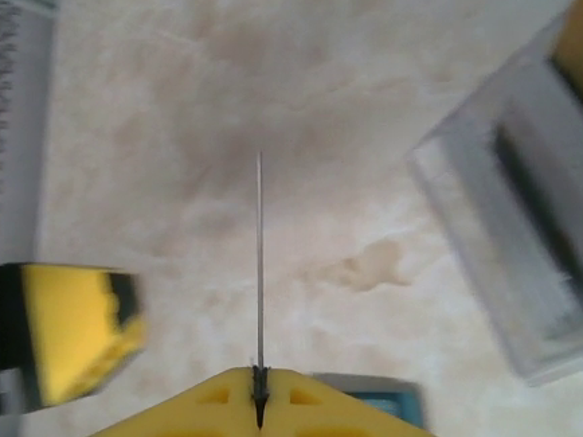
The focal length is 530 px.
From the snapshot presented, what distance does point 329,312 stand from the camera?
320 mm

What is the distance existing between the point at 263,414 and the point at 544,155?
0.213 m

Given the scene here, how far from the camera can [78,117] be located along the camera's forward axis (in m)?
0.621

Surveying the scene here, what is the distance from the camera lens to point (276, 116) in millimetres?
374

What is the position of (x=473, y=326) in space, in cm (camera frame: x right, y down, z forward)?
(8.7, 5.1, 25.9)

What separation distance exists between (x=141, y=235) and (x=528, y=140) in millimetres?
345

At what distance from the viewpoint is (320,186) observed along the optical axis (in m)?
0.337

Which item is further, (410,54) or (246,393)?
(410,54)

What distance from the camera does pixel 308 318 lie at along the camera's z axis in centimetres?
33.2

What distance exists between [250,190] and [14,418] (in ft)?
1.707

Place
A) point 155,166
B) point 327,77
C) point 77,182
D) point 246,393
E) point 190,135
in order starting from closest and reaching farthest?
point 246,393 < point 327,77 < point 190,135 < point 155,166 < point 77,182

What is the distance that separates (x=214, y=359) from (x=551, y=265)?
24.4 centimetres

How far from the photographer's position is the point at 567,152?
0.237 meters

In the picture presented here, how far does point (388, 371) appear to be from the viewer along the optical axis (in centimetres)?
28.8

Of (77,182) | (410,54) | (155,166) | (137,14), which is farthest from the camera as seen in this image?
(77,182)

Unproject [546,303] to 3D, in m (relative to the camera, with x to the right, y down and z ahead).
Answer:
(0.111, 0.037, 0.238)

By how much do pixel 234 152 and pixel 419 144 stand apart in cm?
16.0

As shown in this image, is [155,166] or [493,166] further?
[155,166]

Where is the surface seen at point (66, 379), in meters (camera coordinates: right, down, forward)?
(-0.086, 0.061, 0.198)

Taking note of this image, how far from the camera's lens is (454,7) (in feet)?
0.932

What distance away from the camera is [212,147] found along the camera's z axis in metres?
0.421

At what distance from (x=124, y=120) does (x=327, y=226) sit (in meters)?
0.305

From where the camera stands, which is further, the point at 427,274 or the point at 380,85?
the point at 380,85
